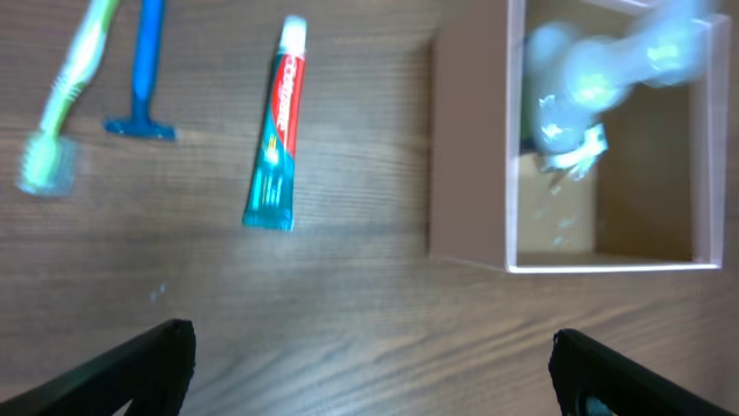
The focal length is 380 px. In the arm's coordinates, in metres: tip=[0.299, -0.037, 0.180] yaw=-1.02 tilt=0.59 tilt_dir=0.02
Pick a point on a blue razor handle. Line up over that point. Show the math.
Blue razor handle: pixel (140, 127)
Going straight down, the gripper lands at: (286, 265)
Error right in the picture ≈ -0.095 m
Error up in the picture ≈ 0.090 m
Picture right, in the arm's axes = (cos(yaw), sin(yaw)) = (cos(-1.02), sin(-1.02)) = (0.523, -0.852)
Picture up, in the arm's axes = (-sin(yaw), cos(yaw)) = (0.852, 0.523)
Move = error right × picture right + error up × picture up = -0.095 × (0.523, -0.852) + 0.090 × (0.852, 0.523) = (0.027, 0.128) m
Target = tip + move = (0.299, -0.037) + (0.027, 0.128) = (0.326, 0.091) m
Length of the move = √(0.027² + 0.128²) = 0.131 m
Lined up before the move (within 0.02 m)? 0.131 ≥ 0.02, so no
